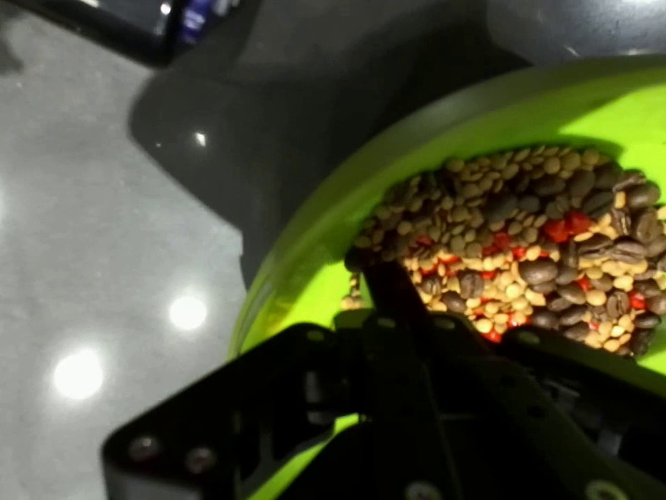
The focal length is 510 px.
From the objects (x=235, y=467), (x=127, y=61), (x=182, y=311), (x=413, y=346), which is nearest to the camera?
(x=235, y=467)

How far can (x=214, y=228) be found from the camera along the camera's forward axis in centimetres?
18.8

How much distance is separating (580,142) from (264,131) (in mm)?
106

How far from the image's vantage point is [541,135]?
0.562 ft

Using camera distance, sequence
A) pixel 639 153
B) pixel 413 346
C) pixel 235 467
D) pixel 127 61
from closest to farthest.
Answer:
pixel 235 467 < pixel 413 346 < pixel 127 61 < pixel 639 153

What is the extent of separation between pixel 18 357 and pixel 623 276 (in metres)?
0.24

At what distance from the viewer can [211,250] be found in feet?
0.63

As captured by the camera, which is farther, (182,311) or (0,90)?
(182,311)

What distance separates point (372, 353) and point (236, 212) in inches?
3.70

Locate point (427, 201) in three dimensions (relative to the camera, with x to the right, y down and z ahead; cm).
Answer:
(3.2, -1.7, 17.7)

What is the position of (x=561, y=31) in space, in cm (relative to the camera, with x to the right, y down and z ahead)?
(7.1, -6.8, 16.5)

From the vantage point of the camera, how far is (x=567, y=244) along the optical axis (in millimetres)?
187

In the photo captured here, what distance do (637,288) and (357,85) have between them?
0.13 meters

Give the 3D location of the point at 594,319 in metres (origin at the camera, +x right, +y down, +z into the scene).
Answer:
(0.096, 0.025, 0.194)

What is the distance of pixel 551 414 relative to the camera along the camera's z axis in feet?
0.30

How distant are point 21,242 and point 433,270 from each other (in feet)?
0.50

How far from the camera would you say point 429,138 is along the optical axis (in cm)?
13.8

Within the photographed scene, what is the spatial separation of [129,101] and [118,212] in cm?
4.1

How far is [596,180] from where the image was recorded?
18.3cm

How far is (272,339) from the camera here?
117mm

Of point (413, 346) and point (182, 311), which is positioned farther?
point (182, 311)

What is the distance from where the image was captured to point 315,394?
0.394 ft
